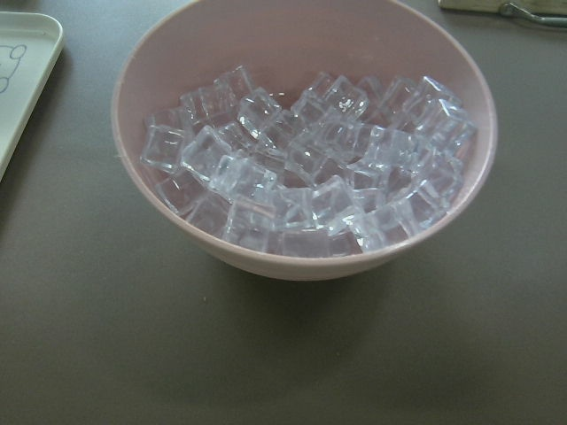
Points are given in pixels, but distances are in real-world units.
Now find how far the spot at pixel (x=514, y=364) is from the spot at pixel (x=423, y=119).
146mm

Now find how far the spot at pixel (x=246, y=82) is from the spot at pixel (x=557, y=27).
305mm

Now find how far the spot at pixel (x=171, y=258) is from the spot at pixel (x=214, y=346).
61mm

How far from the camera would you say the spot at pixel (x=557, y=27) is?
368mm

Distance of the spot at pixel (x=514, y=364) from the lens?
229mm

How far does the spot at pixel (x=551, y=48) lie from the point of view of this shot?
355mm

Estimate depth: the spot at pixel (x=423, y=119).
231mm

